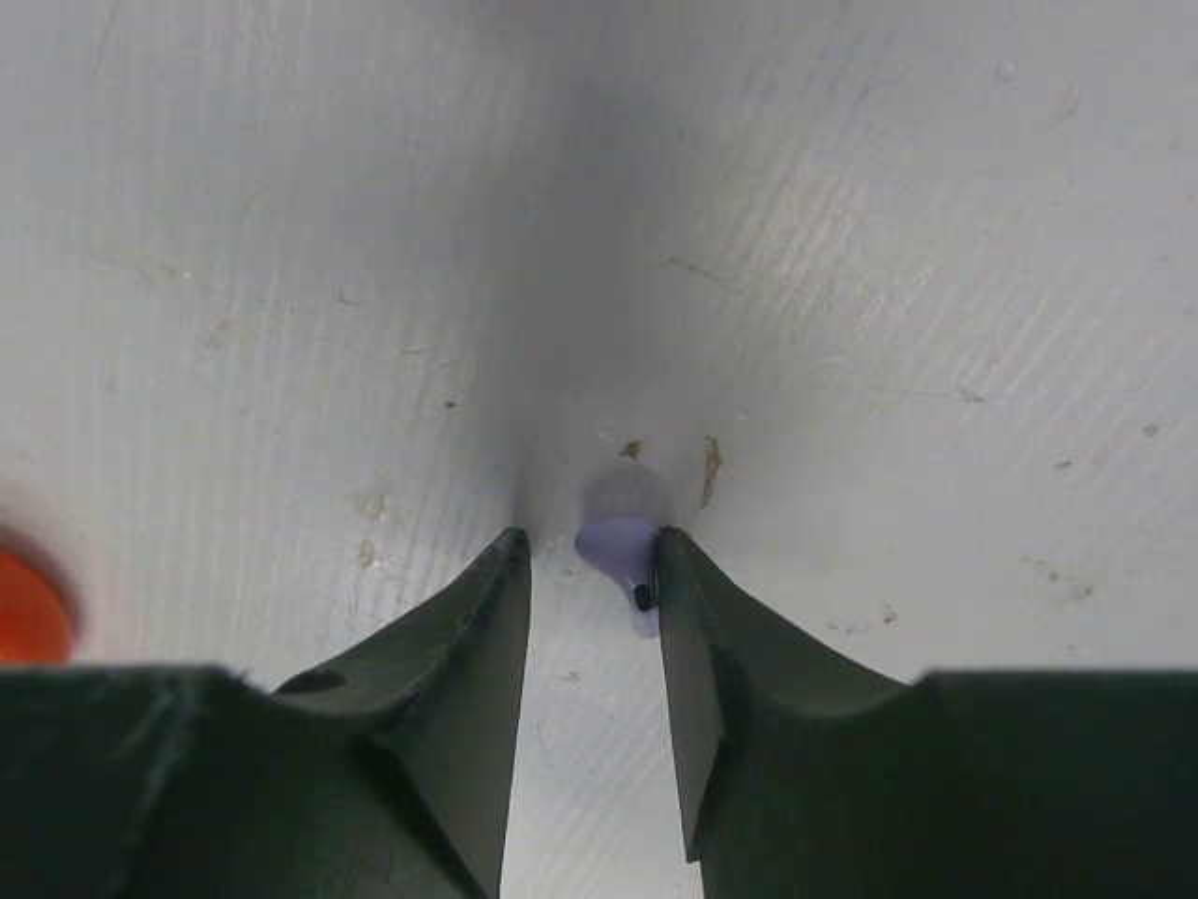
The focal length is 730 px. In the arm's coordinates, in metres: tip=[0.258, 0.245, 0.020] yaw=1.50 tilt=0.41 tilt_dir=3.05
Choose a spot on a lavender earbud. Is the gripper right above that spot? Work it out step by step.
Lavender earbud: at (618, 547)
Spot straight below the gripper: (594, 537)
Gap right in the image ≈ 0.005 m
Gap up in the image ≈ -0.003 m
Image right, in the arm's axes = (cos(yaw), sin(yaw)) = (cos(1.50), sin(1.50)) = (0.071, 0.997)
Image up, in the arm's axes = (-sin(yaw), cos(yaw)) = (-0.997, 0.071)
Move = gap right × image right + gap up × image up = 0.005 × (0.071, 0.997) + (-0.003) × (-0.997, 0.071) = (0.003, 0.005) m
New position = tip + move = (0.258, 0.245) + (0.003, 0.005) = (0.261, 0.250) m
Length of the move = √(0.003² + 0.005²) = 0.006 m
Lined up (within 0.02 m)? 0.006 < 0.02, so yes
